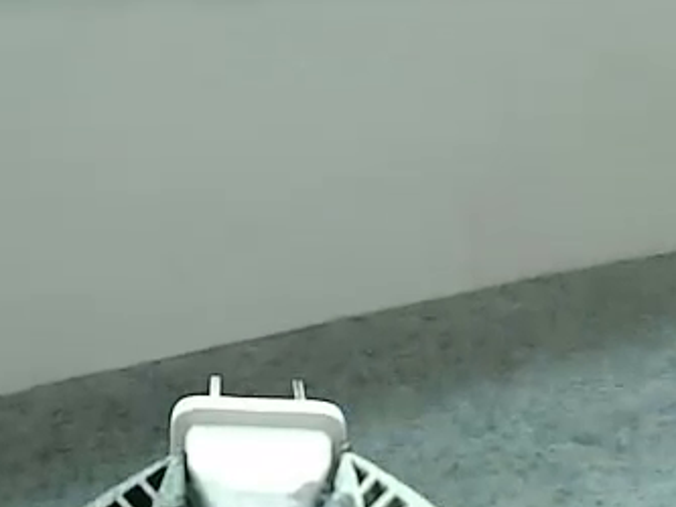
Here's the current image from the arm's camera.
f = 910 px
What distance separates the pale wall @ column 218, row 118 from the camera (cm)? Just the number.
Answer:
51.3
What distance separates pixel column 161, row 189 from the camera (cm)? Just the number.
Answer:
50.9
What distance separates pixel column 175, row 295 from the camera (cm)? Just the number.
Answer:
53.7
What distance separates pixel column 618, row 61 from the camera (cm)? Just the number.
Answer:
65.6
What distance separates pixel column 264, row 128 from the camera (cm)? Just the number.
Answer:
53.2
